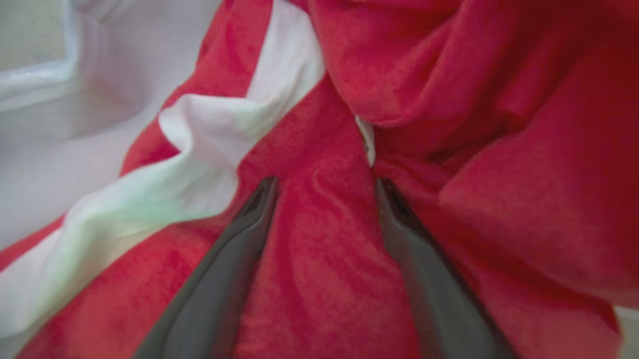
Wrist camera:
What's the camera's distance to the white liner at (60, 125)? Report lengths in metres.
The white liner at (60, 125) sits about 0.08 m away.

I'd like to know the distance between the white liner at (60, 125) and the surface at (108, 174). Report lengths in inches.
Just about 1 in.

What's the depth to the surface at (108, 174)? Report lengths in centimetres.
Depth: 9 cm.

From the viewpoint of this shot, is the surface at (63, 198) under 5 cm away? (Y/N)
N

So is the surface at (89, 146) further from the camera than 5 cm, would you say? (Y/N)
Y

